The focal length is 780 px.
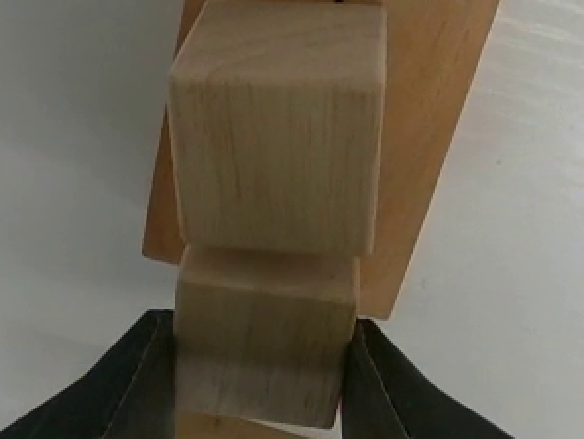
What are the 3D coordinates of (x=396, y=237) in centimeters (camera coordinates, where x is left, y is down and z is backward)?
(-2.0, 0.3, -15.1)

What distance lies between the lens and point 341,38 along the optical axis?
11.3 centimetres

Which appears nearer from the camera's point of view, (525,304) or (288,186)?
(288,186)

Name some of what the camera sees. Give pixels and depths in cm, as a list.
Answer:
- tower (276, 128): 10.7 cm
- light tan wooden cube (256, 335): 12.7 cm

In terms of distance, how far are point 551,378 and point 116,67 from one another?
12.4 cm

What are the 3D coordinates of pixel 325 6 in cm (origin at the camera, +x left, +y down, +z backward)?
(-0.5, -3.4, -12.2)

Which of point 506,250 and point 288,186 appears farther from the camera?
point 506,250

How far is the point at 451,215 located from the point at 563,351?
0.05 metres

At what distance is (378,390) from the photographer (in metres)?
0.10

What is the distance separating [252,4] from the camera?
12.2 centimetres

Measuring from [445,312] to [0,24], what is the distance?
11.3cm

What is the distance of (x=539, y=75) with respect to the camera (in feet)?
0.47

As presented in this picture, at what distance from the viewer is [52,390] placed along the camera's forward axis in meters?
0.21

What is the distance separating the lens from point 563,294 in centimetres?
17.2

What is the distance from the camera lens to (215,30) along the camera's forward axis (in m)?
0.11

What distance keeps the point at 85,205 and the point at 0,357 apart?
2.41 inches

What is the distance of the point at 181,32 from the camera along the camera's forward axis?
0.424 ft

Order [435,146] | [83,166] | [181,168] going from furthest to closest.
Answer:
[83,166]
[435,146]
[181,168]
